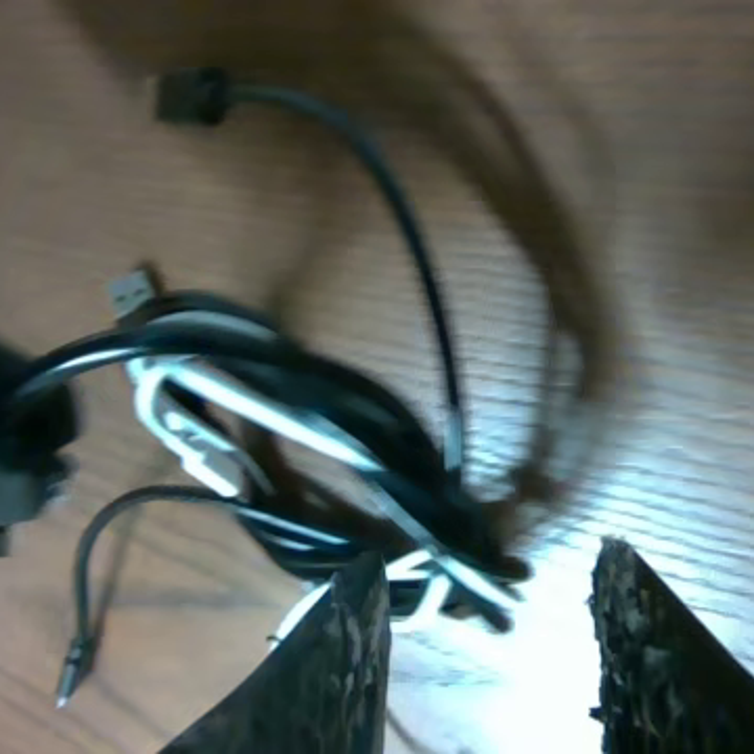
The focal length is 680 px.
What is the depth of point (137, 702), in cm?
24.8
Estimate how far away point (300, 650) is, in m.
0.073
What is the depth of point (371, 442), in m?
0.144
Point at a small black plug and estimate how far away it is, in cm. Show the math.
Pixel: (191, 91)
Endpoints: (192, 70), (192, 122)
Span in pixels = 122 − 70 = 52 px
True span ≈ 1.5 cm
Depth = focal length × true span ÷ span in pixels = 680 × 1.5 ÷ 52 = 19.6 cm
